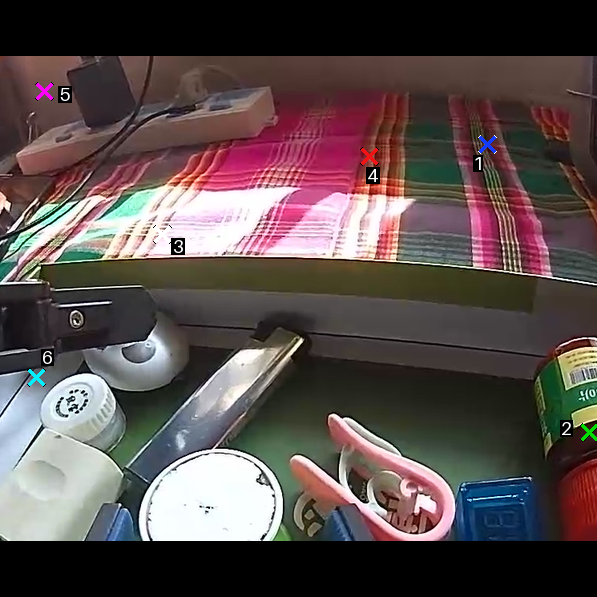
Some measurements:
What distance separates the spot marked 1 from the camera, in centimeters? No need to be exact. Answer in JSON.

{"estimate_cm": 34}

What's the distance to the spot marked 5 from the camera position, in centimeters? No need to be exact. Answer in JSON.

{"estimate_cm": 56}

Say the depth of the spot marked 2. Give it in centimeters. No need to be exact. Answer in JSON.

{"estimate_cm": 11}

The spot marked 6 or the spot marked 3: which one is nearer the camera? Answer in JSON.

{"estimate": "spot marked 6"}

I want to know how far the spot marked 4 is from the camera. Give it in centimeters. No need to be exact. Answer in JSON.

{"estimate_cm": 33}

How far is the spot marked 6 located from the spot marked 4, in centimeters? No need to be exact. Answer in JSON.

{"estimate_cm": 25}

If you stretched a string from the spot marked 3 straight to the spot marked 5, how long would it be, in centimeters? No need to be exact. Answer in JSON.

{"estimate_cm": 45}

